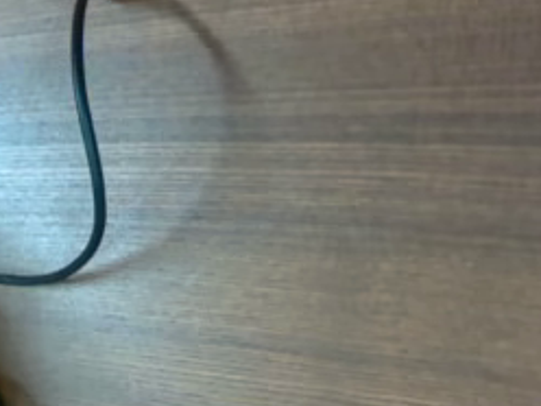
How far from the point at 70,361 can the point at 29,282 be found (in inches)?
1.97

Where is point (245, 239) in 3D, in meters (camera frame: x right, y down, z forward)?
(-0.014, 0.018, 0.351)

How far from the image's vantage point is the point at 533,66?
0.327 m

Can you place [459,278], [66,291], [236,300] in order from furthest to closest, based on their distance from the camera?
[66,291]
[236,300]
[459,278]

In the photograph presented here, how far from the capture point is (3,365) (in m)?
0.379

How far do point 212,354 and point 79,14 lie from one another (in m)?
0.198

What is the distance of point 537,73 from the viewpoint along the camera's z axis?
0.326 metres

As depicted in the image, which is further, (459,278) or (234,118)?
(234,118)

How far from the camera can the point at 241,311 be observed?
348mm

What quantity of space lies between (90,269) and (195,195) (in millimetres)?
71

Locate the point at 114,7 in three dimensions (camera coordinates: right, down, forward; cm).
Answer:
(-8.5, -10.6, 38.1)

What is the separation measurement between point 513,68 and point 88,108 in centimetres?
20.3

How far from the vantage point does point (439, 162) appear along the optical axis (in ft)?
1.089

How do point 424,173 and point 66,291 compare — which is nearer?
point 424,173

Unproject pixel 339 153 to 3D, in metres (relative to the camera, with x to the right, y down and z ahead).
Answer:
(0.030, -0.022, 0.343)

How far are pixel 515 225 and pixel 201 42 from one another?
17.0cm

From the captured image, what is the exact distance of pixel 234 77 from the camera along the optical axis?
0.360 m

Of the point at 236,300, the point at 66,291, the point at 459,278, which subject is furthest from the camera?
the point at 66,291

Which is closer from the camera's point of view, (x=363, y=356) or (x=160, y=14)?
(x=363, y=356)

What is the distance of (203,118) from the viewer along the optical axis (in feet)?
1.187

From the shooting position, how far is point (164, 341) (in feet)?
1.168

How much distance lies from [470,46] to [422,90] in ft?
0.086

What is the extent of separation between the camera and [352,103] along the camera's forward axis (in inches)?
13.54
